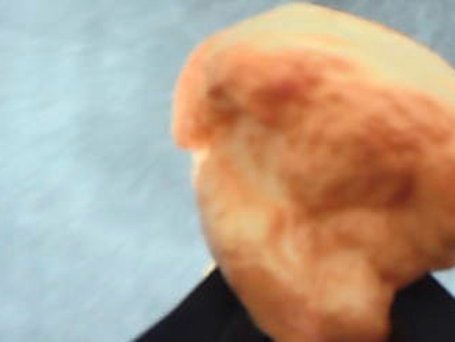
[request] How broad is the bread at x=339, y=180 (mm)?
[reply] 45 millimetres.
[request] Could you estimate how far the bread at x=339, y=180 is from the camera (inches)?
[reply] 3.1 inches.
